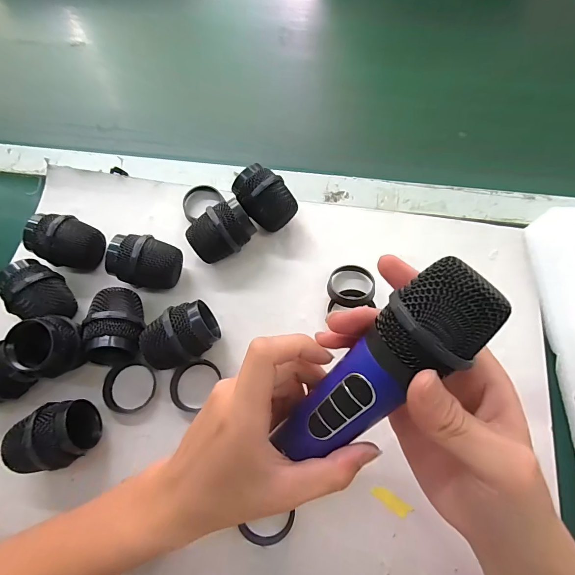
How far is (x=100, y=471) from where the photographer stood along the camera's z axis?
0.946 feet

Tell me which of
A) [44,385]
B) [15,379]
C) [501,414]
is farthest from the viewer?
[44,385]

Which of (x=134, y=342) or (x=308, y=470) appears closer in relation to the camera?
(x=308, y=470)

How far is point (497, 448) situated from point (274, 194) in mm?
256

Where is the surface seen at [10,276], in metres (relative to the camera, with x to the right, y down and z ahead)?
(-0.234, -0.009, 0.298)

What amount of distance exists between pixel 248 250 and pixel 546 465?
1.022ft

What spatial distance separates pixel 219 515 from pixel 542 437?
0.853ft

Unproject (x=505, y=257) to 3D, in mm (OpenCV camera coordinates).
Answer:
(211, -29, 341)

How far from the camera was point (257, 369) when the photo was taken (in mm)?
182

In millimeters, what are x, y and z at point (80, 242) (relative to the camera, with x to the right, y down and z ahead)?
(-193, -42, 329)

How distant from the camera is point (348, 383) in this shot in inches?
7.35

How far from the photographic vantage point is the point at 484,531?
0.18 meters

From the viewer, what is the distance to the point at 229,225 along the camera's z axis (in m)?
0.32

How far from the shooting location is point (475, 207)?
36.5 centimetres

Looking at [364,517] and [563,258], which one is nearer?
[364,517]

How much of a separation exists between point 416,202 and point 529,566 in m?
0.30

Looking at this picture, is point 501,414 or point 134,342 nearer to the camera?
point 501,414

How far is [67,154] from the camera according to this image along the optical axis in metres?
0.41

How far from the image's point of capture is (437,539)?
262 mm

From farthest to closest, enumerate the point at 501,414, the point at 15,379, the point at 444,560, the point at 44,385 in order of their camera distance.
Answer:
the point at 44,385 > the point at 15,379 > the point at 444,560 > the point at 501,414

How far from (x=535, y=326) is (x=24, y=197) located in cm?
53.2

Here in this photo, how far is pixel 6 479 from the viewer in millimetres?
287

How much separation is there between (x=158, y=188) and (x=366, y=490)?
350 millimetres
